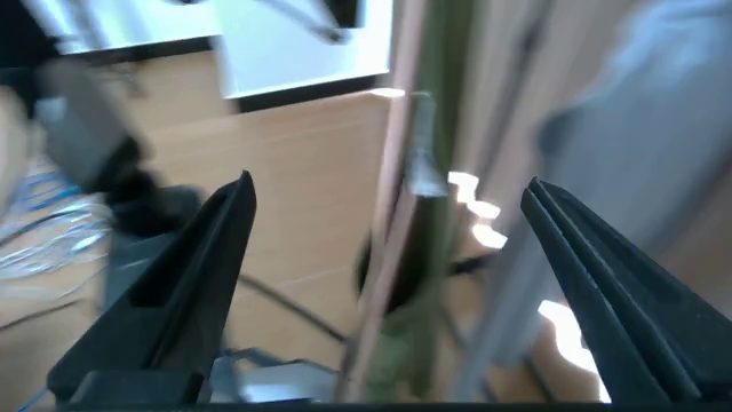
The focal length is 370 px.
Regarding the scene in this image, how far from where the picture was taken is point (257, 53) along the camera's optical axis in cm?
196.6

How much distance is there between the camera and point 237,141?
6.121ft

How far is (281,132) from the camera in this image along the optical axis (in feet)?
6.191

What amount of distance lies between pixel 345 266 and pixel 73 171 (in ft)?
3.280

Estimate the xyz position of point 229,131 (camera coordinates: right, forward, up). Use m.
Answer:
(-0.683, 1.921, 0.394)

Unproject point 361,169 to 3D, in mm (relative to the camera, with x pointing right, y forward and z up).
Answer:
(1, 1649, 165)

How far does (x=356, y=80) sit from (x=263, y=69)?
0.523 m

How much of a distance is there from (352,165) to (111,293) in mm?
1276

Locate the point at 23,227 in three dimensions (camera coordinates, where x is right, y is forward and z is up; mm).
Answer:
(-1389, 1521, -81)

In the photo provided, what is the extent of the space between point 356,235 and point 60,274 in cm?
109.1

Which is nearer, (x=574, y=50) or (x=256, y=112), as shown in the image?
(x=574, y=50)

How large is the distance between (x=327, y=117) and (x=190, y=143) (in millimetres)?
706

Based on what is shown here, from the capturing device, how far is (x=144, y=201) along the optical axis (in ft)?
1.613

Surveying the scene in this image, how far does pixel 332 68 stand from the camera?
2.161 meters

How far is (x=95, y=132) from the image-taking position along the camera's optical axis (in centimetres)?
38.8

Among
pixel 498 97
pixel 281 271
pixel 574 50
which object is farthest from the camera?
pixel 281 271

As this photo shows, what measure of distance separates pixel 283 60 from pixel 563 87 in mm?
1598

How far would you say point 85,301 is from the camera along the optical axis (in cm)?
127.1

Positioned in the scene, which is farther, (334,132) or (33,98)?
(334,132)

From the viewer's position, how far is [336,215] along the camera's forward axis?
1489 mm

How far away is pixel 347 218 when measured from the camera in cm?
147.9

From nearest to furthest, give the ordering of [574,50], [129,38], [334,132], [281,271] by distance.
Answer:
[574,50] → [281,271] → [334,132] → [129,38]

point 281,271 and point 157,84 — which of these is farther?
point 157,84
